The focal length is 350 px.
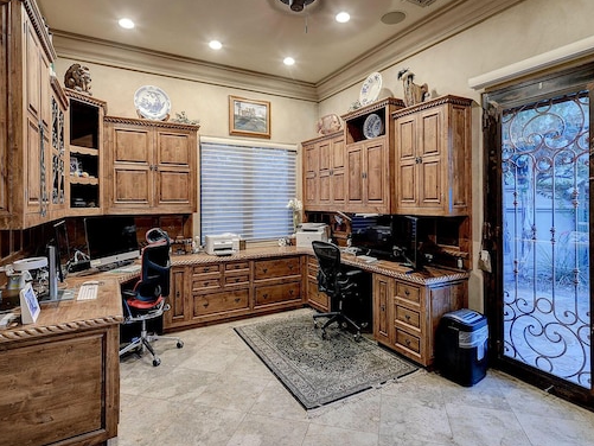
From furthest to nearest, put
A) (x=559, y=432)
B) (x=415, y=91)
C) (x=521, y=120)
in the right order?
(x=415, y=91) > (x=521, y=120) > (x=559, y=432)

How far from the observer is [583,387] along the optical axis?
2446 millimetres

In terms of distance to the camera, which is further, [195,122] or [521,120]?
[195,122]

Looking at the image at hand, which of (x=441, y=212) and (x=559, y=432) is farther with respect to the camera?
(x=441, y=212)

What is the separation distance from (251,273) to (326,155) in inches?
76.2

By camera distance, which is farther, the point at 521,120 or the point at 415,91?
the point at 415,91

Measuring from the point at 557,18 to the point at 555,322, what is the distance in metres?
2.38

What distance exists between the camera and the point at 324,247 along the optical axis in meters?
3.91

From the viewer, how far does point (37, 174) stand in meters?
2.21

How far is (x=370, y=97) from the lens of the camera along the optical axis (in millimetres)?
4316

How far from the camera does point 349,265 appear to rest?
4.09m

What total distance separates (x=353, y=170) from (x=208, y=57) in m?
2.48

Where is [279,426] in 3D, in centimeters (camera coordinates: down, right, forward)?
(140, -12, 241)

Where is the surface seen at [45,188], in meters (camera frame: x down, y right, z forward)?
(-0.23, -1.62, 2.42)

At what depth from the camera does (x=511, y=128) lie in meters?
2.95

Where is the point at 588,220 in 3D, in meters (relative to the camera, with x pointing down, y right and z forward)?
(-0.02, 2.12, 2.42)

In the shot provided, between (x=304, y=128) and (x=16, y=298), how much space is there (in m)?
4.40

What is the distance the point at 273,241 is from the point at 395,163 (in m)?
2.44

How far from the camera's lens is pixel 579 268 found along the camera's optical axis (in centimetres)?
251

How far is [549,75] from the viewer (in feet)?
8.66

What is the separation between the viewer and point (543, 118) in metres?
2.71

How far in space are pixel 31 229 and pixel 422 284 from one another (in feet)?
12.3

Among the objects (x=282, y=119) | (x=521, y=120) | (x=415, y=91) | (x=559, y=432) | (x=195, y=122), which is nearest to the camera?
(x=559, y=432)
